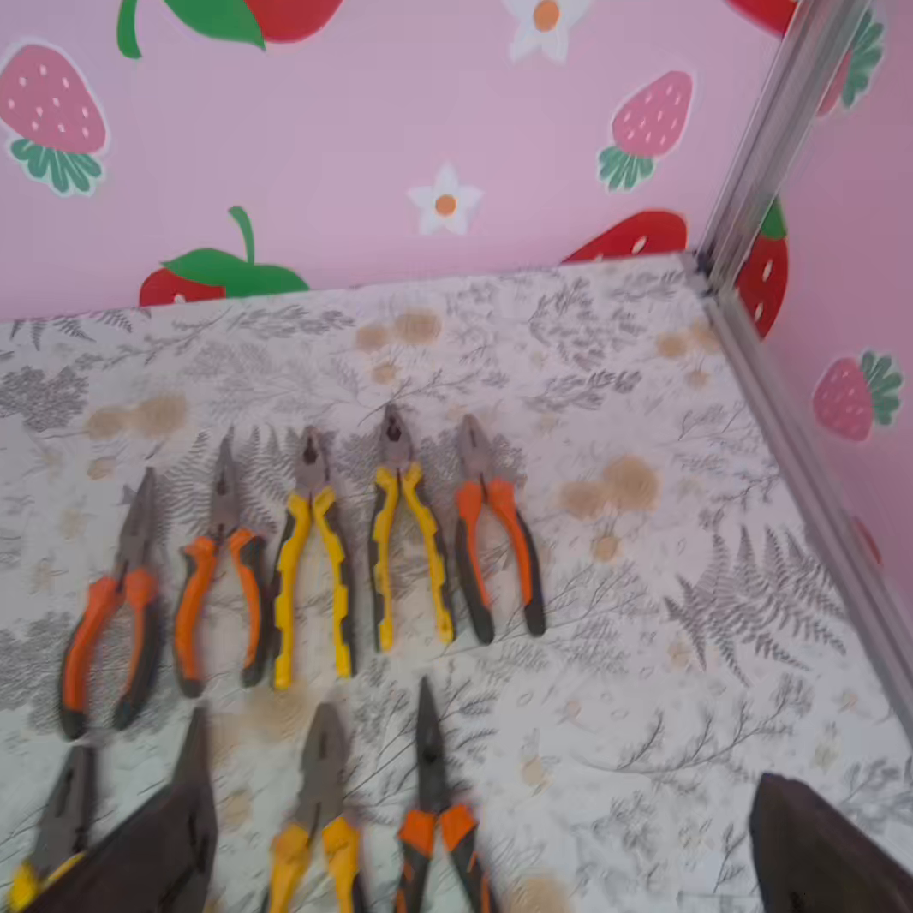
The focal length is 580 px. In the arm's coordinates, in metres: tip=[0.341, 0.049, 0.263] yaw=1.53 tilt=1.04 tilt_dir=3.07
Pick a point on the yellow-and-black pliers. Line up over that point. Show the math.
Yellow-and-black pliers: at (312, 504)
Where the gripper would land: (445, 873)
Offset right in the picture ~ -0.104 m
Offset up in the picture ~ 0.211 m
Picture right, in the arm's axes = (cos(yaw), sin(yaw)) = (cos(1.53), sin(1.53)) = (0.041, 0.999)
Picture up, in the arm's axes = (-sin(yaw), cos(yaw)) = (-0.999, 0.041)
Move = offset right * picture right + offset up * picture up = -0.104 * (0.041, 0.999) + 0.211 * (-0.999, 0.041) = (-0.215, -0.095) m
New position = tip + move = (0.341, 0.049) + (-0.215, -0.095) = (0.126, -0.046) m
Length of the move = sqrt((-0.215)**2 + (-0.095)**2) = 0.235 m
Lined up to begin with (within 0.02 m)? 0.235 >= 0.02, so no
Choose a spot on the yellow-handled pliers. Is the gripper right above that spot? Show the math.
Yellow-handled pliers: at (397, 474)
Where the gripper would land: (445, 873)
Offset right in the picture ~ -0.045 m
Offset up in the picture ~ 0.235 m
Picture right, in the arm's axes = (cos(yaw), sin(yaw)) = (cos(1.53), sin(1.53)) = (0.041, 0.999)
Picture up, in the arm's axes = (-sin(yaw), cos(yaw)) = (-0.999, 0.041)
Move = offset right * picture right + offset up * picture up = -0.045 * (0.041, 0.999) + 0.235 * (-0.999, 0.041) = (-0.237, -0.035) m
New position = tip + move = (0.341, 0.049) + (-0.237, -0.035) = (0.104, 0.014) m
Length of the move = sqrt((-0.237)**2 + (-0.035)**2) = 0.240 m
Lined up (within 0.02 m)? 0.240 >= 0.02, so no
